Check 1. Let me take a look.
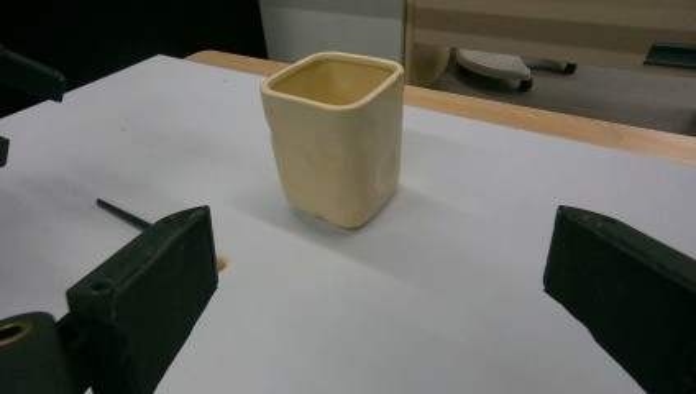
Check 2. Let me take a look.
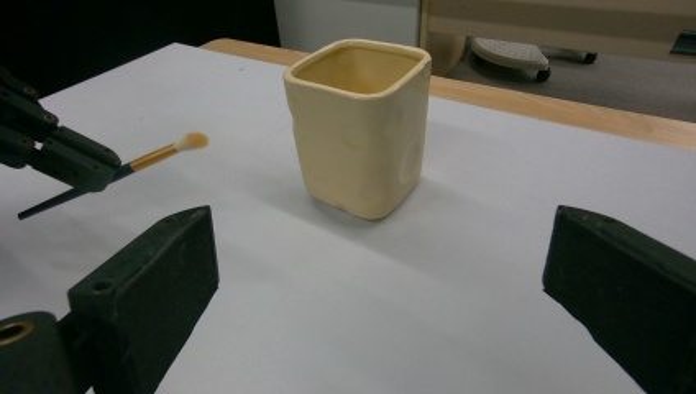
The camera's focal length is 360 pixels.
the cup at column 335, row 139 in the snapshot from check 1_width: 9.6cm
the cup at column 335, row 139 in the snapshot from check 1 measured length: 13.5cm
